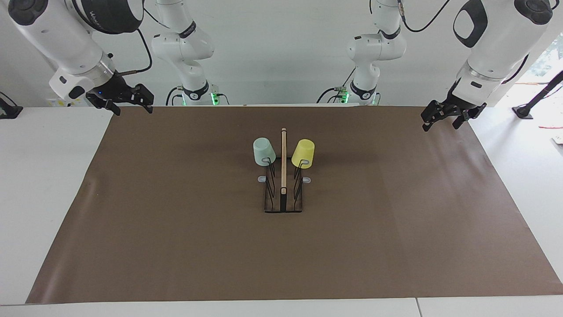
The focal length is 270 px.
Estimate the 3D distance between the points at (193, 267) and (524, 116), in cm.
154.7
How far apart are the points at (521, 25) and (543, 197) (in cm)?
84.7
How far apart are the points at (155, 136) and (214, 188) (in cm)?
37.4
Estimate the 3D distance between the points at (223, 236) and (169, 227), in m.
0.184
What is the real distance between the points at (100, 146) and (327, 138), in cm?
92.7
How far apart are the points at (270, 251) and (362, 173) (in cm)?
45.9
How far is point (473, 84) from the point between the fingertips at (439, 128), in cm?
21.0
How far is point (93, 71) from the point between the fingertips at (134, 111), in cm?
21.5
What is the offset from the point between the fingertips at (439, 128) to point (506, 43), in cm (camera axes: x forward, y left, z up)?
-25.9, 2.5, 13.3
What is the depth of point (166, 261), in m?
0.843
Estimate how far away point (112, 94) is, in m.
0.632
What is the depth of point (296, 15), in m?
1.533
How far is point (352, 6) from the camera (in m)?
1.494
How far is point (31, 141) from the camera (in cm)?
110.0
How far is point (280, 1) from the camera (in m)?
1.462
